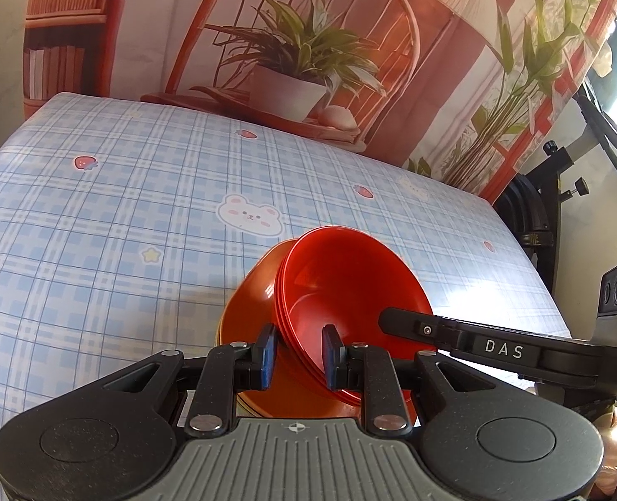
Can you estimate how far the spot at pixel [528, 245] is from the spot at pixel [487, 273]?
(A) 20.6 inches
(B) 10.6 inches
(A) 20.6 inches
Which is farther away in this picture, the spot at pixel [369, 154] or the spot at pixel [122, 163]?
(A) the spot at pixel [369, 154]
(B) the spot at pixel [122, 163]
(A) the spot at pixel [369, 154]
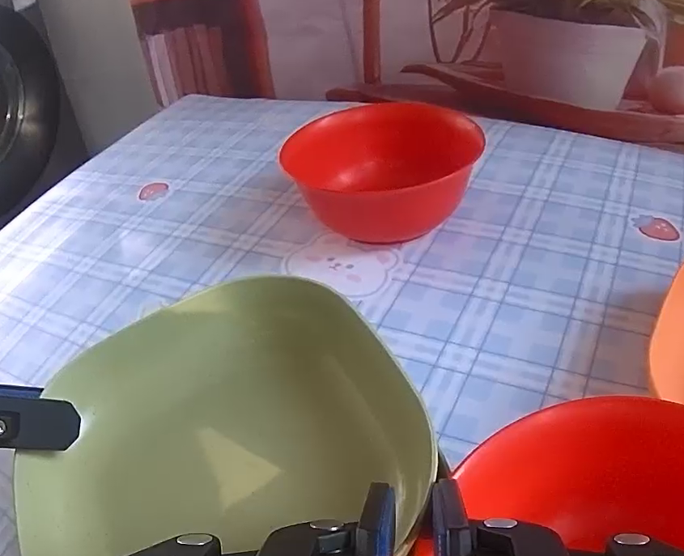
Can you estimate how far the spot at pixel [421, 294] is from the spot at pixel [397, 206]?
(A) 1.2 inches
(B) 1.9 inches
(B) 1.9 inches
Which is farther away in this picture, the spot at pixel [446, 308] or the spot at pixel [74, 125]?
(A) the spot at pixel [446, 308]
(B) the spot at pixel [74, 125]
(B) the spot at pixel [74, 125]
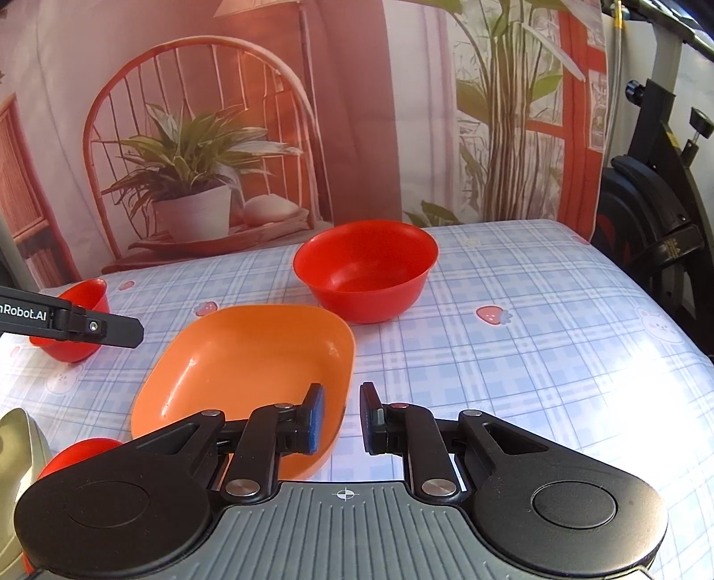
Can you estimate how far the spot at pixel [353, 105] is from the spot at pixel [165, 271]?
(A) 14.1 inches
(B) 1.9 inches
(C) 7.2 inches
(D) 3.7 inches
(A) 14.1 inches
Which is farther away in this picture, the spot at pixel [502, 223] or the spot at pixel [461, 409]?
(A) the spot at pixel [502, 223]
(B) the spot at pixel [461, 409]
(A) the spot at pixel [502, 223]
